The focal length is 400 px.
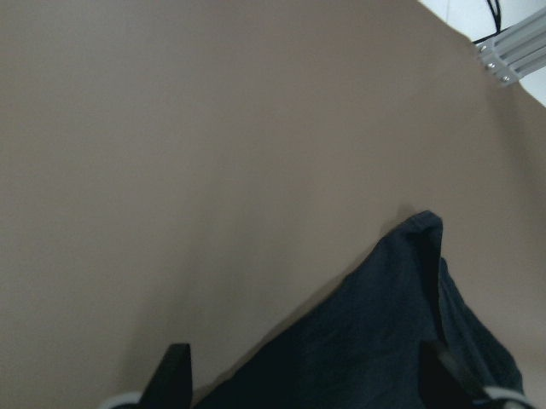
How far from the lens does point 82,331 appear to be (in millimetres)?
251

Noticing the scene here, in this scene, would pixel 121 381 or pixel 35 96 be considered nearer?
pixel 121 381

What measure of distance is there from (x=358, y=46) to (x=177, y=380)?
0.46 meters

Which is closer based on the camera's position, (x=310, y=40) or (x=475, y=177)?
(x=310, y=40)

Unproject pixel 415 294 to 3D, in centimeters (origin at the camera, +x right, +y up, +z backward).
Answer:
(14.1, -8.8, -39.5)

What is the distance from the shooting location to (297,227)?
0.37 meters

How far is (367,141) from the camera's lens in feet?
1.51

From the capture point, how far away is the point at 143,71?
0.34 meters

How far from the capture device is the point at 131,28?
0.35 meters

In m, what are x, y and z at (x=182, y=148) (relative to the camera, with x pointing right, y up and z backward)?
(-0.076, 0.048, -0.332)

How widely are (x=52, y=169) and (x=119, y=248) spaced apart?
0.07m

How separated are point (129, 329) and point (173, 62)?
0.757 feet

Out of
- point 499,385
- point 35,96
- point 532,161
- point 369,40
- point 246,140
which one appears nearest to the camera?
point 35,96

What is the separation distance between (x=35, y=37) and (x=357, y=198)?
0.32 metres

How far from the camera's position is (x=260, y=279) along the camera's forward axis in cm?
33.1

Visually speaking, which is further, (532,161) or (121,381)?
(532,161)

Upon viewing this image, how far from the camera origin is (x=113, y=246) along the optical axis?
0.28 meters

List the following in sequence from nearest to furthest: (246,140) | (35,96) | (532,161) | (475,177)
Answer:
(35,96)
(246,140)
(475,177)
(532,161)

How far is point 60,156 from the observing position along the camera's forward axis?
28.1cm

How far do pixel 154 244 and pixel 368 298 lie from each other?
0.652 ft

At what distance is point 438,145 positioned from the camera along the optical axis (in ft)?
1.74

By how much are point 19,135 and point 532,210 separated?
0.65 m

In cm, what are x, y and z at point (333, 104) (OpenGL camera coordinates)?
(6.9, 11.6, -45.0)
